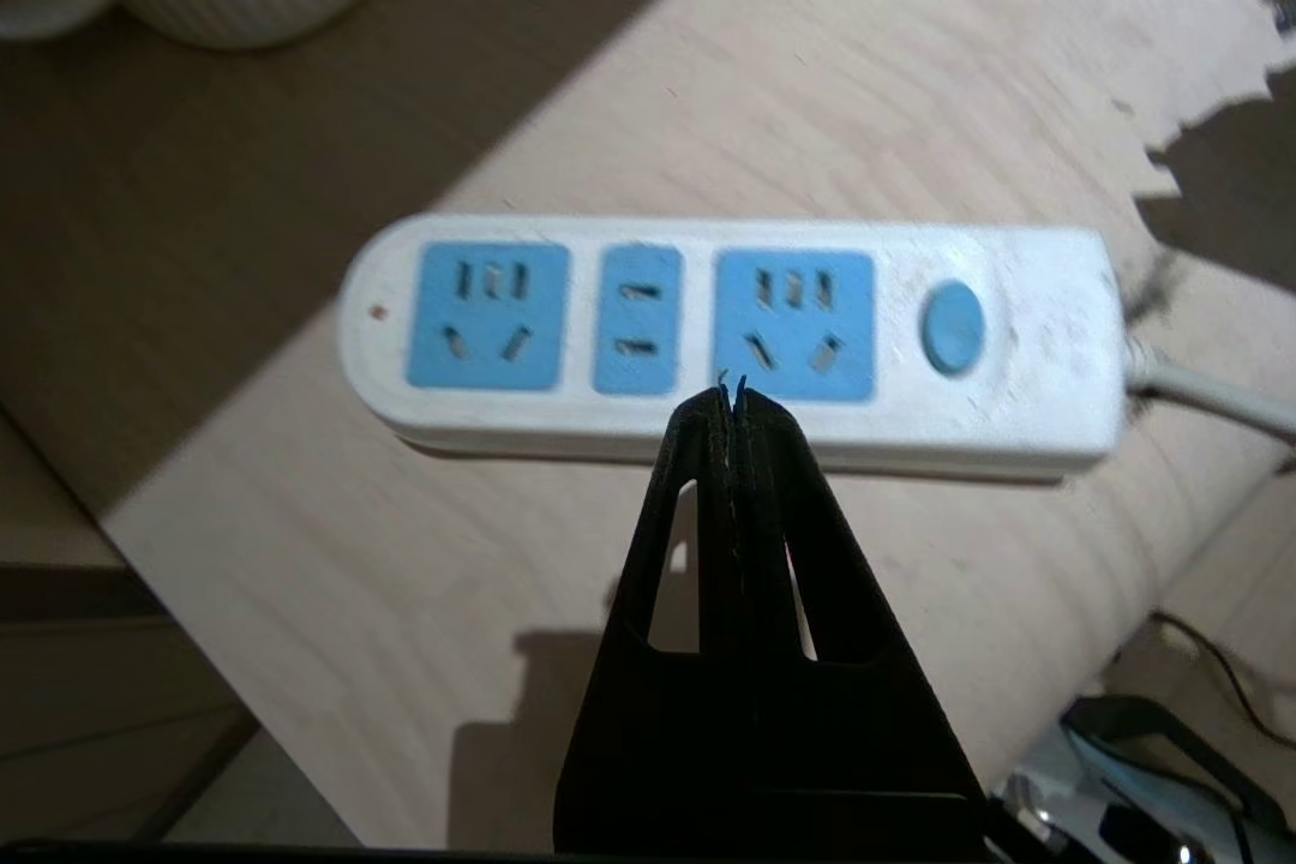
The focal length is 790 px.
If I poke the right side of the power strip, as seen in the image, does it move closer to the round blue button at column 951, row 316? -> no
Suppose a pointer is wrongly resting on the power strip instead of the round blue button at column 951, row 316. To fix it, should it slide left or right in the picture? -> right
